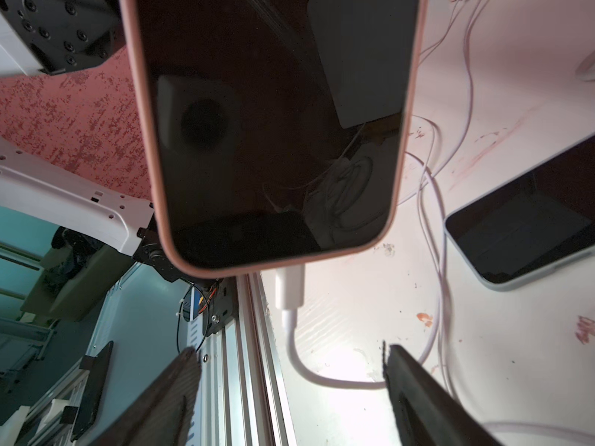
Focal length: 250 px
The spot at pixel (119, 200) has a depth from the camera of 322 millimetres.
Between the spot at pixel (225, 68) and the spot at pixel (67, 142), the more distant from the lens is the spot at pixel (67, 142).
The vector from the spot at pixel (12, 176) to the spot at pixel (119, 200) has a length of 99 millimetres.
Looking at the spot at pixel (12, 176) and the spot at pixel (119, 80), what sits nearer the lens is the spot at pixel (12, 176).
Between the spot at pixel (119, 80) and the spot at pixel (420, 132), the distance is 578 millimetres.
The distance from the spot at pixel (67, 142) to the spot at pixel (225, 68) is 699 millimetres.
